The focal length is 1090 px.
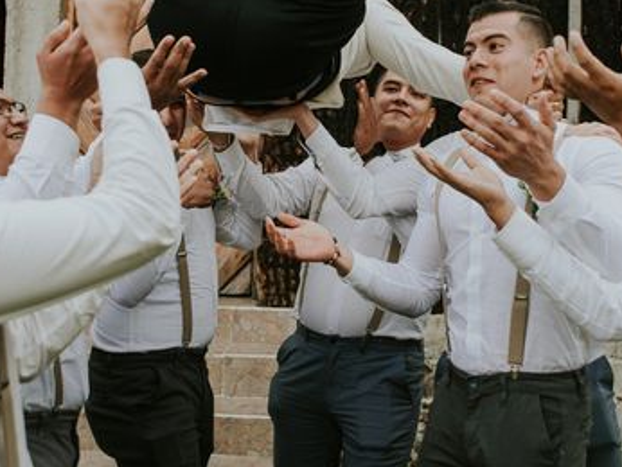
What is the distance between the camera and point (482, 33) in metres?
3.42

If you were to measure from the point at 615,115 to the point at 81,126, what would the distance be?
4483 mm

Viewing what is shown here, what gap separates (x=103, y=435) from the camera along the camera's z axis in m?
4.01

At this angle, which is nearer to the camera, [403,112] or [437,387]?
[437,387]

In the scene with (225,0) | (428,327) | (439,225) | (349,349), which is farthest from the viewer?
(428,327)

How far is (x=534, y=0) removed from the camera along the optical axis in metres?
6.35

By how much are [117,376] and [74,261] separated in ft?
7.68

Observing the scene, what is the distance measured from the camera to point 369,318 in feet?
14.3

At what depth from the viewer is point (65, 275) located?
5.66 feet

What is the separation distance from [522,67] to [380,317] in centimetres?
133

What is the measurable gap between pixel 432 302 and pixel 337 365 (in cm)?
62

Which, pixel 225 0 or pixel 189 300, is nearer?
pixel 225 0

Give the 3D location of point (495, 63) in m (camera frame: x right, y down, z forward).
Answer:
(0.57, -0.53, 3.38)

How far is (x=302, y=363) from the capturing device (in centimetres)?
442

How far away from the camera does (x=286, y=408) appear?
4.39m

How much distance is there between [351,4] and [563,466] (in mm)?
1400

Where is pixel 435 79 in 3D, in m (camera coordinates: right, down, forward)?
(0.43, -0.53, 3.79)

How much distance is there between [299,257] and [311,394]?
3.63 feet

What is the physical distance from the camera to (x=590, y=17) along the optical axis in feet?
20.9

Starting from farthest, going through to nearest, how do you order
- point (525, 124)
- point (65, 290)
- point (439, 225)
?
point (439, 225) → point (525, 124) → point (65, 290)

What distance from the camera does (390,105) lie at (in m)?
4.64

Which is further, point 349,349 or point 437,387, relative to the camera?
point 349,349

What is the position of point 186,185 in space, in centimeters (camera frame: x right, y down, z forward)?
(-28, -11, 244)
